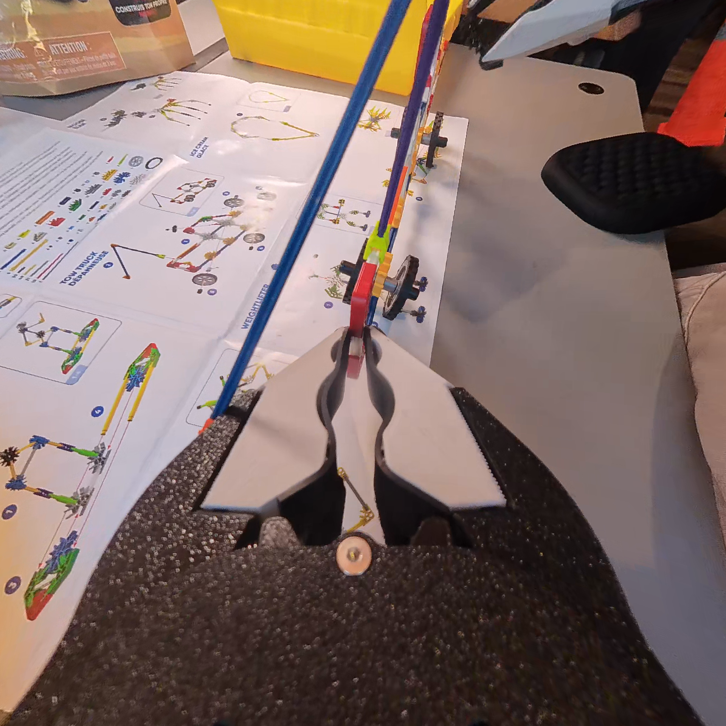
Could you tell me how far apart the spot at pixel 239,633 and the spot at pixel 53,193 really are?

roughly 40.0 cm

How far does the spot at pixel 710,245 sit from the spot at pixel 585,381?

roughly 184.5 cm

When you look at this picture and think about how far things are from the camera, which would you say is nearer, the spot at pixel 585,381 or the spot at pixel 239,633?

the spot at pixel 239,633

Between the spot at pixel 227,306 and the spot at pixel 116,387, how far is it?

roughly 8.6 cm

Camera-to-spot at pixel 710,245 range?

roughly 133.2 cm

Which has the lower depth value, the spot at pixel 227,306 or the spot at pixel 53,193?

the spot at pixel 227,306

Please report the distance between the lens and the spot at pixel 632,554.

roughly 16.1 cm

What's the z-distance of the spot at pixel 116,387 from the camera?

roughly 19.1 cm

